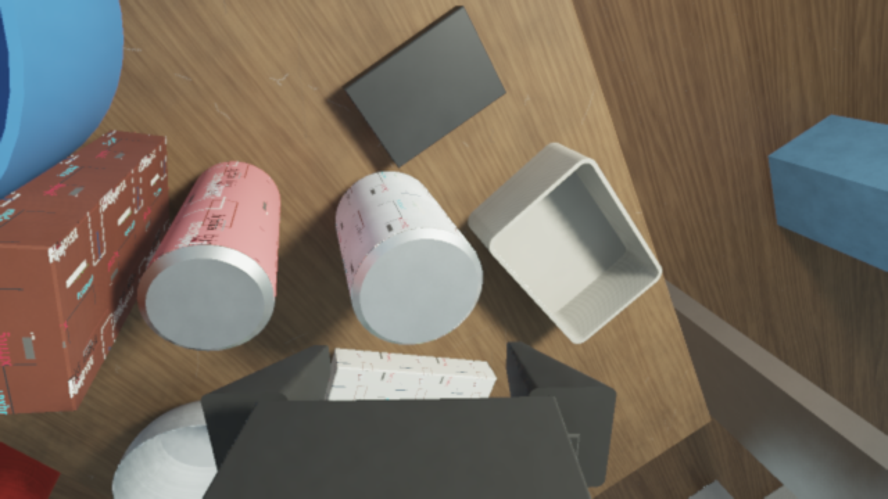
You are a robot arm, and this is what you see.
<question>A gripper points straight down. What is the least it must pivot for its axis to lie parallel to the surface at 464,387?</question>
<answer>90°</answer>
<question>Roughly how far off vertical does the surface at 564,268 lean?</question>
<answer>90°</answer>
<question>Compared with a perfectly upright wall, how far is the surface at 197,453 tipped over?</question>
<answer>90°</answer>
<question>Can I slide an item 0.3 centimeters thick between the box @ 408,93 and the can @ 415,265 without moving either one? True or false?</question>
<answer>true</answer>
